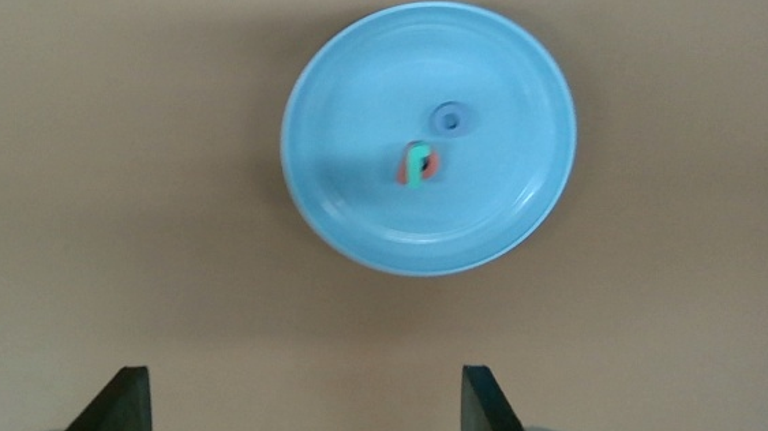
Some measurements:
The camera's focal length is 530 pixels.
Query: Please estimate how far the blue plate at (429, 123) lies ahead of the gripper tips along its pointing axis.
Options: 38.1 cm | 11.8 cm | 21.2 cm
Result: 21.2 cm
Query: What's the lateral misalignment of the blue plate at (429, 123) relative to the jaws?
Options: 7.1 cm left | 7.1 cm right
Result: 7.1 cm right
